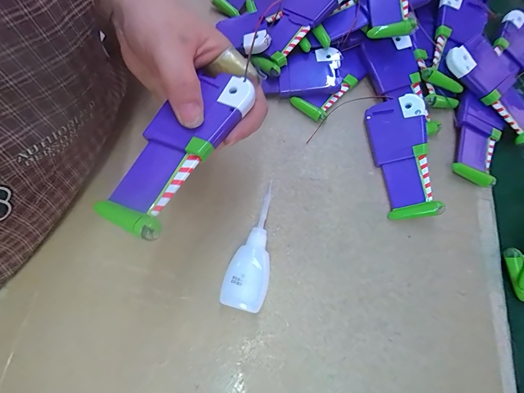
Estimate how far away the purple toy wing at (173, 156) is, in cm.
16.9
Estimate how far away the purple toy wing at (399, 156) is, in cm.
25.9
